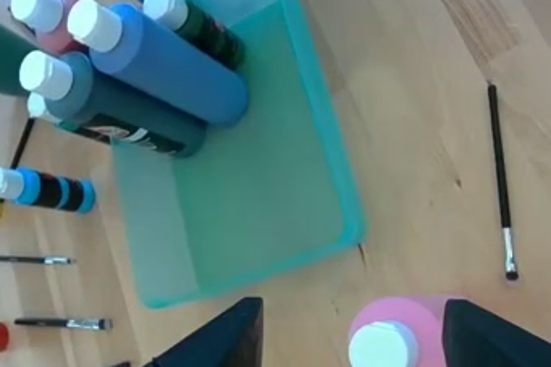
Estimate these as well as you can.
- How far are you from the pink bottle seen at column 393, row 350? Measure from the fingertips. Answer in a sentence.
- The Euclidean distance from the gripper fingertips to the pink bottle seen at column 393, row 350 is 125 mm.
